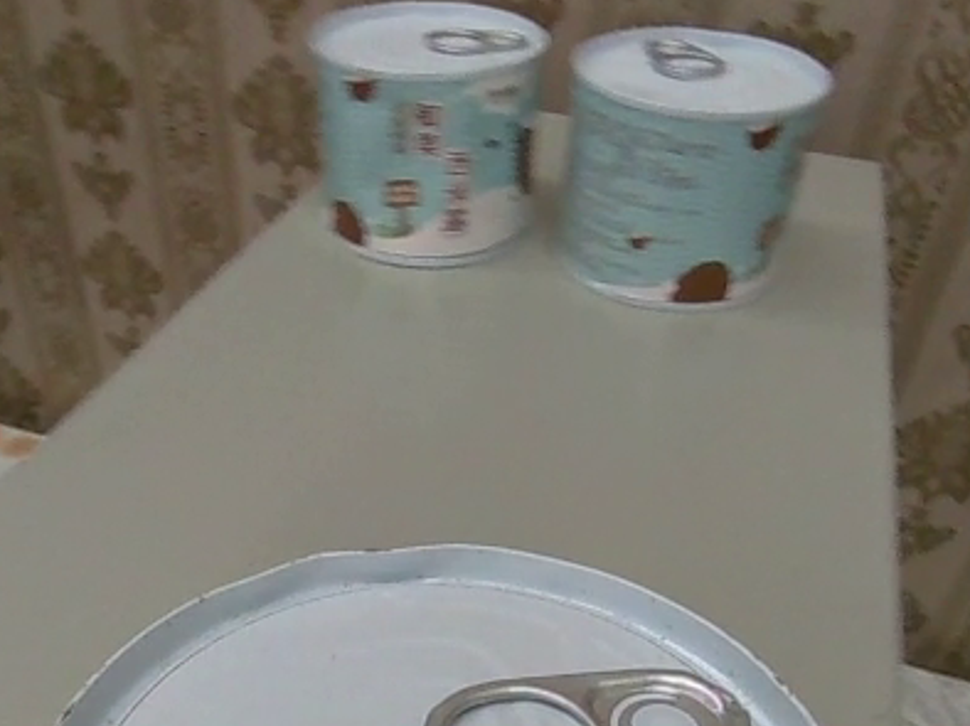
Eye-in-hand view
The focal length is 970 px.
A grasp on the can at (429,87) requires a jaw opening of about 7 centimetres.
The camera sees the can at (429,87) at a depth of 28 centimetres.
